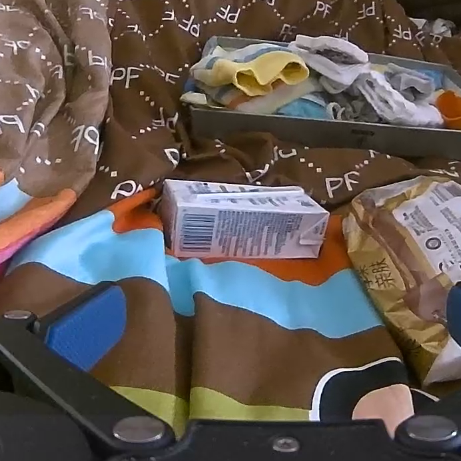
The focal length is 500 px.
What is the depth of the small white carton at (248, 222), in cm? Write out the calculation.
Physical span ≈ 11.8 cm
Opposite edges: (162, 218), (326, 227)
Span in pixels = √((326 − 162)² + (227 − 218)²) = 164 px
Distance from the camera = focal length × physical span ÷ span in pixels = 500 × 11.8 ÷ 164 = 36.0 cm
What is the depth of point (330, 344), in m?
0.26
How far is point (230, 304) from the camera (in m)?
0.26
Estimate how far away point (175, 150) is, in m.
0.40
